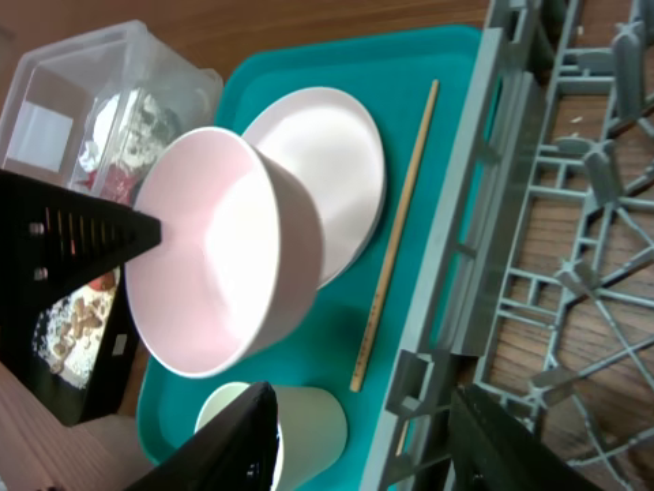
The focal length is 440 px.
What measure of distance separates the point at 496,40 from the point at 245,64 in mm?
321

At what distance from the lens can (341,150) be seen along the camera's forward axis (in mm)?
372

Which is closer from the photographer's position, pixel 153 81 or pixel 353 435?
pixel 353 435

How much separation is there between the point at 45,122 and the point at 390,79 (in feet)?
1.782

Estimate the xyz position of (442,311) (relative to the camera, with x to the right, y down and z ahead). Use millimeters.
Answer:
(67, 38, 251)

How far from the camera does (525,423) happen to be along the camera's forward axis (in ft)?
0.765

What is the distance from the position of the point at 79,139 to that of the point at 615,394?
715 mm

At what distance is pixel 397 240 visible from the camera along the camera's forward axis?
321mm

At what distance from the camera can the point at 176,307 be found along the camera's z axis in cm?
25.7

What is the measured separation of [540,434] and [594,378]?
0.044m

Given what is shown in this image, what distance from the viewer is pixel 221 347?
0.243 meters

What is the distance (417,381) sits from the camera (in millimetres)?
214

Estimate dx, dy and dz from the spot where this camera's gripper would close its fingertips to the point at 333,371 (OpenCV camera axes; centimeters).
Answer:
(-0.2, 6.1, 24.1)

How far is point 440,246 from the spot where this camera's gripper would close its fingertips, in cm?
11.9

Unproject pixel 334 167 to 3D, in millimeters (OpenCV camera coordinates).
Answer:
(7, -66, 374)

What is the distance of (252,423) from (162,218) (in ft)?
0.665

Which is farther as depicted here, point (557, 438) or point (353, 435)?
point (353, 435)

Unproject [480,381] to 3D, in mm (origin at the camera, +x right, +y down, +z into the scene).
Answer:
(91, 80, 256)

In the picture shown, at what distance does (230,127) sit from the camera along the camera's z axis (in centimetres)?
47.9

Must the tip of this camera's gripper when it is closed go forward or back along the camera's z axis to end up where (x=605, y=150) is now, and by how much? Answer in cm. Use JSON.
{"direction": "forward", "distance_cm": 7.8}

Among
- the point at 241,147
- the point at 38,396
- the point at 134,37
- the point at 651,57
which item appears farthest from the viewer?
the point at 38,396

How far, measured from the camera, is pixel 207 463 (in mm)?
61

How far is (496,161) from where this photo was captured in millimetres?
225

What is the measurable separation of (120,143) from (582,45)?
397 mm

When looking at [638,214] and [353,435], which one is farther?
[353,435]

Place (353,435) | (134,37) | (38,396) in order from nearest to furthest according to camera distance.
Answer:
(353,435), (134,37), (38,396)

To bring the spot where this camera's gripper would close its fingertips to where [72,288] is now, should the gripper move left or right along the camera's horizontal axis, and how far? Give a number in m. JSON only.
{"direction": "left", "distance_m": 0.131}
